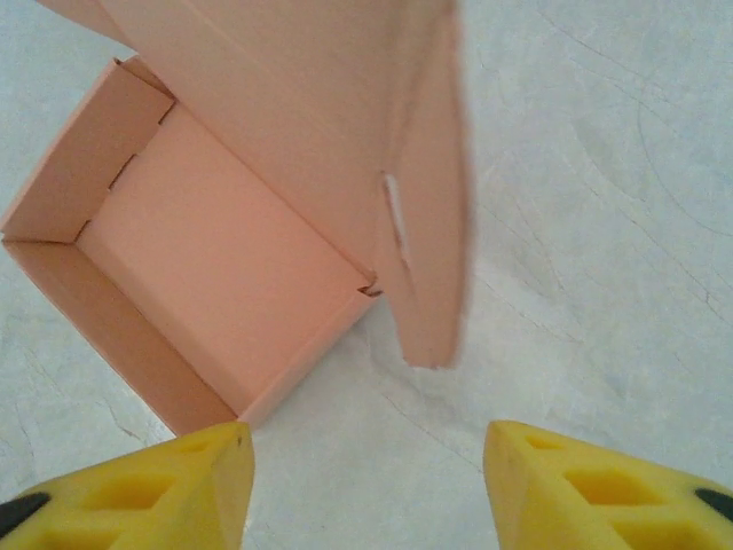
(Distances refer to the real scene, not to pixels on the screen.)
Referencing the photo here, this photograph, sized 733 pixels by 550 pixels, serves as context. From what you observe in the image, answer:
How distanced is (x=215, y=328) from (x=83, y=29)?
18.9cm

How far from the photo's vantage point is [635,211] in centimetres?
22.0

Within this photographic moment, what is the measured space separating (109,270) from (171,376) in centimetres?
7.3

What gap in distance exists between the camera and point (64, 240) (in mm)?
241

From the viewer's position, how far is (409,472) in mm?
223

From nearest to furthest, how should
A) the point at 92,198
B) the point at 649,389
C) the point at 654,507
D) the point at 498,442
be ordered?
the point at 654,507, the point at 498,442, the point at 649,389, the point at 92,198

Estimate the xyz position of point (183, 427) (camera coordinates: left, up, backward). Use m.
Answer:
(0.080, -0.068, -0.201)

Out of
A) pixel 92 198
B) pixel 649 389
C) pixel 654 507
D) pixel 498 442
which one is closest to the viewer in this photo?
pixel 654 507

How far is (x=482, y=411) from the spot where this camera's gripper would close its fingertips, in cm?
14.5

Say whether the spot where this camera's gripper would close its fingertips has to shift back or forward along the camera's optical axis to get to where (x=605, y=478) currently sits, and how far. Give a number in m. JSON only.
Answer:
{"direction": "back", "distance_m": 0.022}

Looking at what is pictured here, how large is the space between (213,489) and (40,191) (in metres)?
0.200

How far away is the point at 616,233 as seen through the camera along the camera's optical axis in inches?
8.68

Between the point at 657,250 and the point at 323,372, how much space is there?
176 millimetres

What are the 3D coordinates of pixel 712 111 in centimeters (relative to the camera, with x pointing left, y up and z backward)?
(-17.3, 8.1, -21.9)

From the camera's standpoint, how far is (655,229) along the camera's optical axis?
21.9 centimetres

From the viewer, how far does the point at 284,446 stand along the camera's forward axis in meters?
0.230

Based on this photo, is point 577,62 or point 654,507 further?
point 577,62

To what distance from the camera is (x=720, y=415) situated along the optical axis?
0.211 metres

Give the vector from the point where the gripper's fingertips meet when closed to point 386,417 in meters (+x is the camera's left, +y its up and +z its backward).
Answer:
(-0.011, -0.036, -0.133)

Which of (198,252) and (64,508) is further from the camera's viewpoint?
(198,252)

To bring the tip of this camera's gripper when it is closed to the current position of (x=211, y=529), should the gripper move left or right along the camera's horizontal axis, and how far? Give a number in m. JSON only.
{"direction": "left", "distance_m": 0.026}

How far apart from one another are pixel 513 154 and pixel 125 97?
0.190 m

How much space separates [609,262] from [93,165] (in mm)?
261

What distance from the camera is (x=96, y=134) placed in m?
0.212

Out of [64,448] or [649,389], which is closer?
[649,389]

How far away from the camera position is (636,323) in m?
0.217

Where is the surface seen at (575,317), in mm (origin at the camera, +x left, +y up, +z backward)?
(-105, -20, -220)
